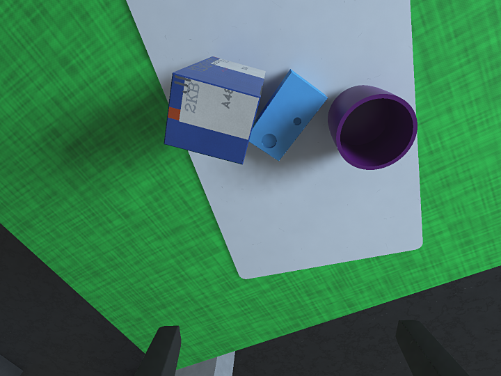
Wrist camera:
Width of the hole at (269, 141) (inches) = 0.7
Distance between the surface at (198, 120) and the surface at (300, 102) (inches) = 5.7
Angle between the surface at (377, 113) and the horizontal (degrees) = 0
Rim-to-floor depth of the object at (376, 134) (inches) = 2.2
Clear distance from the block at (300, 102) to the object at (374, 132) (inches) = 0.4
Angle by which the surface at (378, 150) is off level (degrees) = 88
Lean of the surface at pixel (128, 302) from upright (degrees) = 90
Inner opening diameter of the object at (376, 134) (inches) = 2.5
